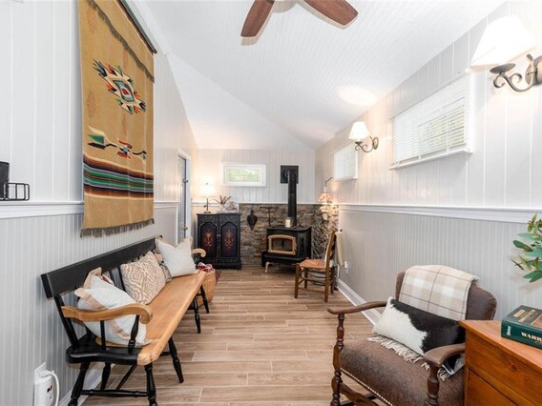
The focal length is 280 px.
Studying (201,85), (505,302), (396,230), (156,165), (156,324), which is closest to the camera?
(505,302)

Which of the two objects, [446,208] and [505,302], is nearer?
[505,302]

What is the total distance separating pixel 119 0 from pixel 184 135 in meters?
2.57

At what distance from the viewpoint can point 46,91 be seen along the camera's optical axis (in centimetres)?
148

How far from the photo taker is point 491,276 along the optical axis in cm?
161

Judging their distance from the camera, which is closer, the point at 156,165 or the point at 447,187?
the point at 447,187

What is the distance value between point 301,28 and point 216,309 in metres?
3.05

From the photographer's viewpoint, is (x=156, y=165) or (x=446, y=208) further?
(x=156, y=165)

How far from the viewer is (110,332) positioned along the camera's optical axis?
1.53 metres

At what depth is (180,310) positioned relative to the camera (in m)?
2.03

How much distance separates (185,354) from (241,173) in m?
3.97

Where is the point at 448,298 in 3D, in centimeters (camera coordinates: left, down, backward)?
(-101, 54, -159)

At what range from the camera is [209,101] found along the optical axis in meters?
4.65

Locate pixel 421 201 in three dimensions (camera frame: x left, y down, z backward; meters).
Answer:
(-1.22, -0.01, -2.27)

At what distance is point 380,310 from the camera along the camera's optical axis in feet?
9.57

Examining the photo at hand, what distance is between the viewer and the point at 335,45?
2384 millimetres

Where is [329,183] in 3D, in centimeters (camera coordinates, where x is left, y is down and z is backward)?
(-101, -34, -482)

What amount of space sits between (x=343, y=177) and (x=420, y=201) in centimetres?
175

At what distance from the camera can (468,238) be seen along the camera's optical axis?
178 cm

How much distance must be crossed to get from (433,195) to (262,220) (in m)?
3.99

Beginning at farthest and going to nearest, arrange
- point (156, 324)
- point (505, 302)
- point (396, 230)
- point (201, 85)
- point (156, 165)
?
point (201, 85) → point (156, 165) → point (396, 230) → point (156, 324) → point (505, 302)

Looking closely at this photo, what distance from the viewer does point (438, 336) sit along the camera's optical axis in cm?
144

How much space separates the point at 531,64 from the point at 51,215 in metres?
2.65
